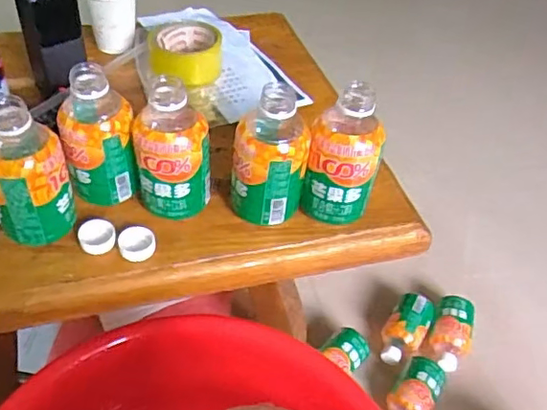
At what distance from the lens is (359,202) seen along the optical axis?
51.5 cm

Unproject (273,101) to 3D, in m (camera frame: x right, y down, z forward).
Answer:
(0.000, -0.087, 0.462)

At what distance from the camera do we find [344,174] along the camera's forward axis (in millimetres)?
489

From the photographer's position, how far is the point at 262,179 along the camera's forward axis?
1.569 ft

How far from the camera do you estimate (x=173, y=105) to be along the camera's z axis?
45.7 centimetres

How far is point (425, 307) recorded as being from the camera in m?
0.985

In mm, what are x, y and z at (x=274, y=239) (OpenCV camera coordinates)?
(1, 33, 527)

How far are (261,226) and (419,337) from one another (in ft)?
1.782

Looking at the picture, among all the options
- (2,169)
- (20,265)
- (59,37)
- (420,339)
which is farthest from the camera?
(420,339)

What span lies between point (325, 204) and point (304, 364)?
0.149m

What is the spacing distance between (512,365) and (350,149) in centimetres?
83.3

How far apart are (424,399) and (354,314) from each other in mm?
202

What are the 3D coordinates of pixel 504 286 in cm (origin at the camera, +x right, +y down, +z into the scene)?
(46.1, 16.4, 113.4)

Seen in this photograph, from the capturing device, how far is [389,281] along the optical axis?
108.5cm

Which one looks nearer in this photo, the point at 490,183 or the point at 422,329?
the point at 422,329

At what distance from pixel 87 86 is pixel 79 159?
2.51 inches

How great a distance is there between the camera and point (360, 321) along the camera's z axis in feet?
3.335

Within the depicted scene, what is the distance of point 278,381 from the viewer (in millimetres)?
513

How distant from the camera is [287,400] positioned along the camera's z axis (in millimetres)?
510

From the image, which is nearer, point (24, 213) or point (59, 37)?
point (24, 213)

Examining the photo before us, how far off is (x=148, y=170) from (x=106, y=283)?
105 mm

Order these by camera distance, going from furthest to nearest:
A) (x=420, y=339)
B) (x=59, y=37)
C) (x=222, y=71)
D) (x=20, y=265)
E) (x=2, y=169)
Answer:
(x=420, y=339)
(x=222, y=71)
(x=59, y=37)
(x=20, y=265)
(x=2, y=169)

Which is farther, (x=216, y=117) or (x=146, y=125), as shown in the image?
(x=216, y=117)
